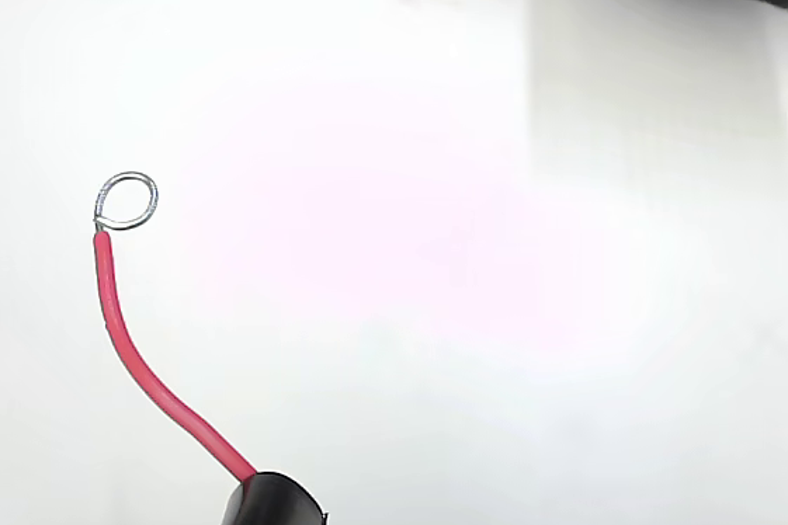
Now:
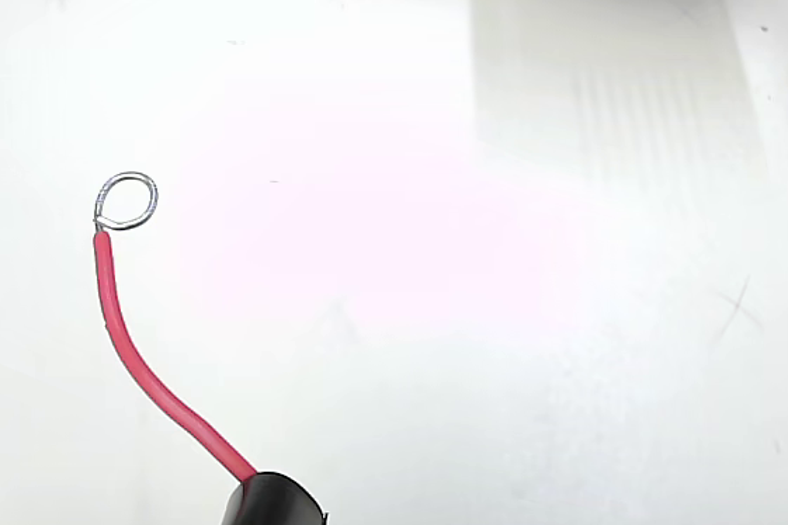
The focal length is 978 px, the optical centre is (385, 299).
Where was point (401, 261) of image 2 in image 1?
[447, 268]
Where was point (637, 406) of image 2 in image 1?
[661, 424]
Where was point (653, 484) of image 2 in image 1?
[672, 500]
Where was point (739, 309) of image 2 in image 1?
[762, 339]
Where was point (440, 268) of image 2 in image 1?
[484, 278]
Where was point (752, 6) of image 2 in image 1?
out of view
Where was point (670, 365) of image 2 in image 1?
[695, 388]
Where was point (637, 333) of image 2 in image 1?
[666, 354]
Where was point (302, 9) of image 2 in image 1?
[363, 12]
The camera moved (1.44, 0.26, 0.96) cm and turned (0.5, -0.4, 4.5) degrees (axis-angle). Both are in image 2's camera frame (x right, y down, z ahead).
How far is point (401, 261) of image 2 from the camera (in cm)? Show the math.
Match in image 1: (447, 268)
Lens distortion: small
Corrected for the turn = (447, 268) rotated by (-0.5, 0.4, -4.5) degrees = (452, 271)
Parallax in x = 452 - 401 = 51 px
Pixels from centre = 452 - 385 = 67 px
Depth = (focal length · move right - pixels from centre · move ahead) / parallax = (978 · 1.44 - 67 · 0.96) / 51 = (1408.32 - 64.32) / 51 = 1344 / 51 = 26.4 cm
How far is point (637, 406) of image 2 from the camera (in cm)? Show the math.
Match in image 1: (661, 424)
Lens distortion: too large to triangulate
Estimated depth ≈ 24.5 cm
